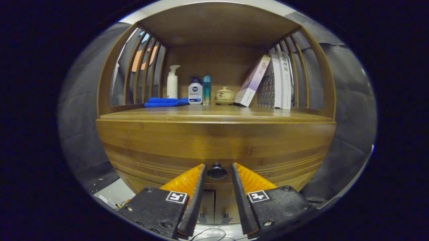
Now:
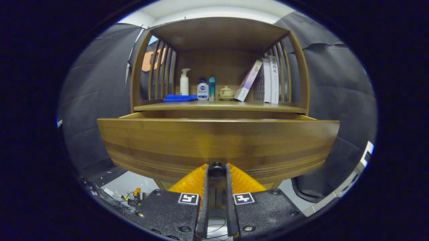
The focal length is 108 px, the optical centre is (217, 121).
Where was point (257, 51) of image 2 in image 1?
[261, 47]
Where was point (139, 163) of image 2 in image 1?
moved
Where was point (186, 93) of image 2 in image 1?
[174, 96]
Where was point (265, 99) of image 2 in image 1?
[275, 104]
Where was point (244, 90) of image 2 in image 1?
[249, 92]
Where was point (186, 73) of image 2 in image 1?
[175, 71]
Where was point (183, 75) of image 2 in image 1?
[171, 73]
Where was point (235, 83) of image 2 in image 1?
[235, 83]
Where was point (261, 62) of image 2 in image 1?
[269, 57]
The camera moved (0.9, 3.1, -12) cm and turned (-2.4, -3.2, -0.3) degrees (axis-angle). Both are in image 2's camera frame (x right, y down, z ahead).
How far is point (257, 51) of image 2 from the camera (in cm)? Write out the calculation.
Match in image 1: (261, 47)
Lens distortion: too large to triangulate
Depth by eye ≈ 48.7 cm
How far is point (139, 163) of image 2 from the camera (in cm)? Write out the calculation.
Match in image 1: it moved, so can't triangulate
Depth by eye ≈ 14.9 cm
